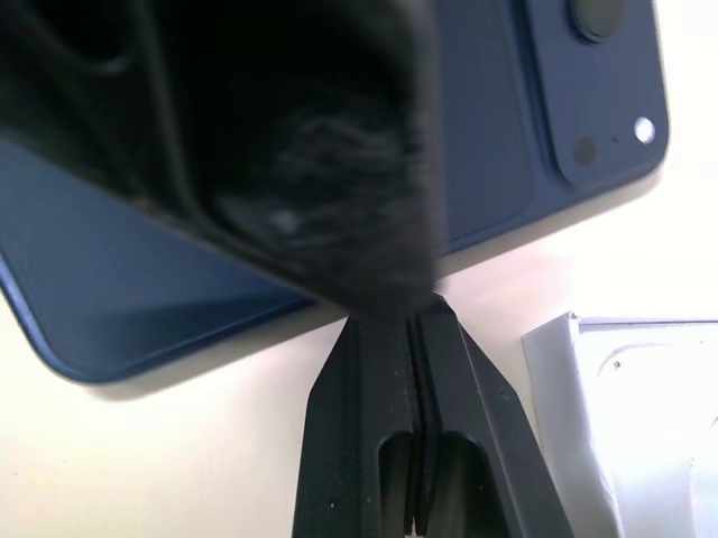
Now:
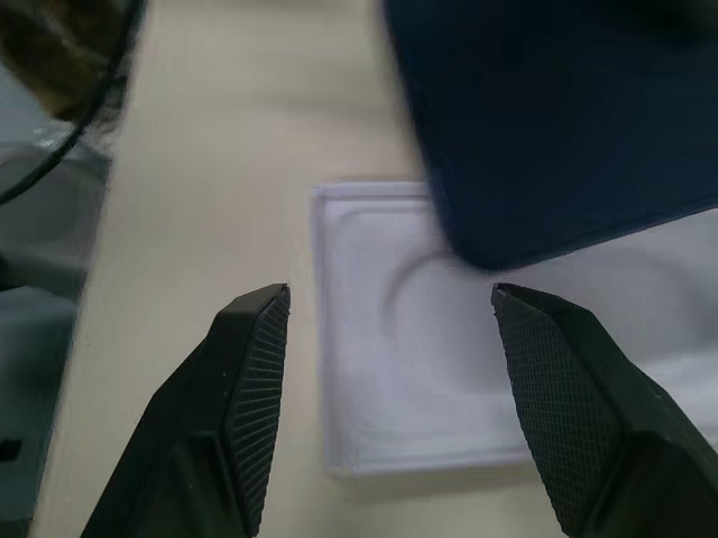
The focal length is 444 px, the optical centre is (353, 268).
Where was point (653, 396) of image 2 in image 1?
on the gripper
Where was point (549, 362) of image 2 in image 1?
on the gripper
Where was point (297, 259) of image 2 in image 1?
out of view
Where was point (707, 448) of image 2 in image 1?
on the gripper
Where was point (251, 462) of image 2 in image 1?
on the gripper
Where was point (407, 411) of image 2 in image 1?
out of view
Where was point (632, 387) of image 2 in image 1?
on the gripper
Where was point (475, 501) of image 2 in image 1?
out of view
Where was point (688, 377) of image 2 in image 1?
out of view
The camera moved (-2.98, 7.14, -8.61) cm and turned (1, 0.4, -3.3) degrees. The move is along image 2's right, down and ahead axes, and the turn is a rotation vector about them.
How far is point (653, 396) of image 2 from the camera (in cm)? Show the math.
In image 1: it moves with the camera, so can't triangulate
Depth ≈ 6.1 cm
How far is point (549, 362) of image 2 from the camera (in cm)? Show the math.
In image 1: it moves with the camera, so can't triangulate
Depth ≈ 7.6 cm
